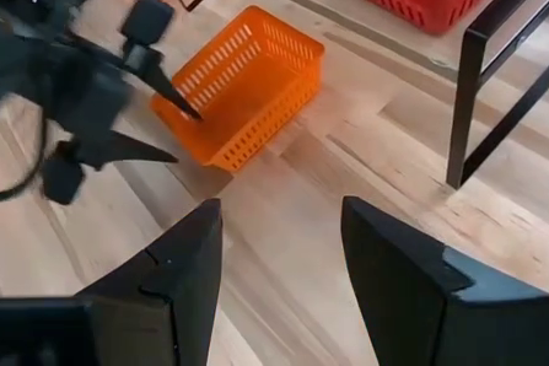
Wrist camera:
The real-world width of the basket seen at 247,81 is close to 11.7 cm.
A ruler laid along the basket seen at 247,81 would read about 16.8 cm.
